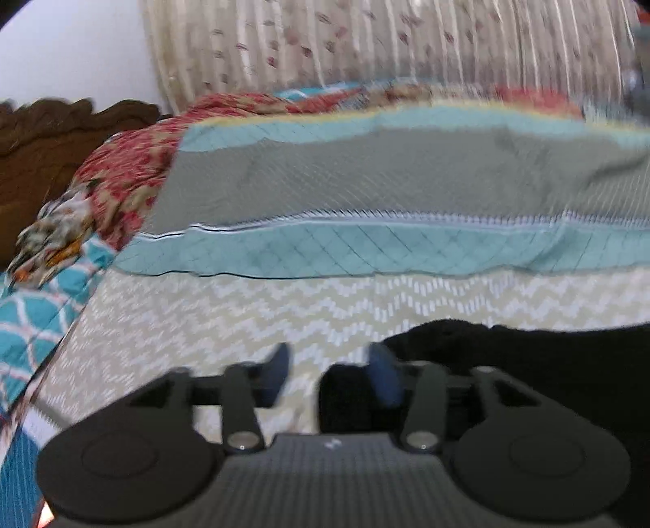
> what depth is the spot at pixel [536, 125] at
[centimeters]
40.6 cm
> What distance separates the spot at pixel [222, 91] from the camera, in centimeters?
98.2 cm
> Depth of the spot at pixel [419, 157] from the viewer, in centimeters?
41.7 cm
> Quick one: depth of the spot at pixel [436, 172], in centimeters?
39.1 cm
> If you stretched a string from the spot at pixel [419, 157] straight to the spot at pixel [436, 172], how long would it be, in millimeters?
45 mm
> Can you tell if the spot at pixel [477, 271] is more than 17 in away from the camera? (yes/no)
No
